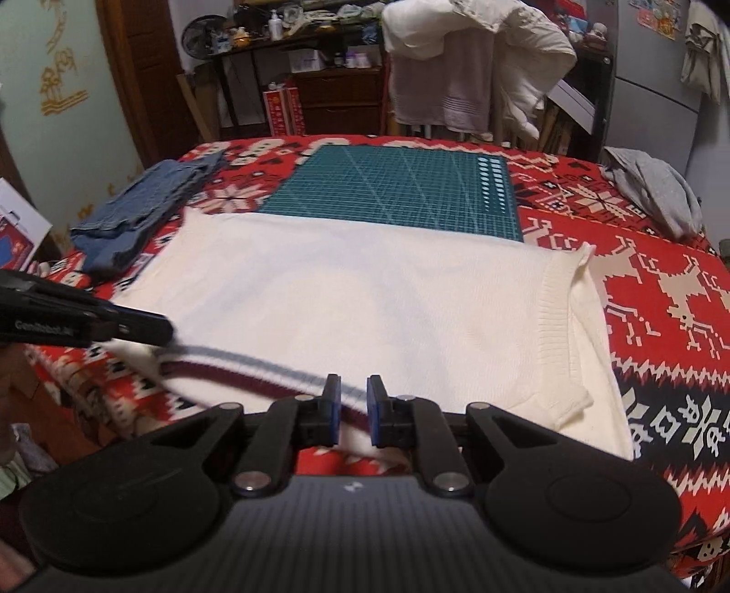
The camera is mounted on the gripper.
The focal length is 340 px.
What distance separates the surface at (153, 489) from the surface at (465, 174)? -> Around 456 millimetres, point to point.
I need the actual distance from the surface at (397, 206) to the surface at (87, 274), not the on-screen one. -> Best guess: 377 millimetres.
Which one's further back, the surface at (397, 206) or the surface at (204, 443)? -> The farther one is the surface at (397, 206).
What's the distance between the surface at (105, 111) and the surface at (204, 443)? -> They're about 1847 millimetres apart.
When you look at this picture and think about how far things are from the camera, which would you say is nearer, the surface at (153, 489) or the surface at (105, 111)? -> The surface at (153, 489), it seems.
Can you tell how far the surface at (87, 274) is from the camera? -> It's about 314 millimetres away.
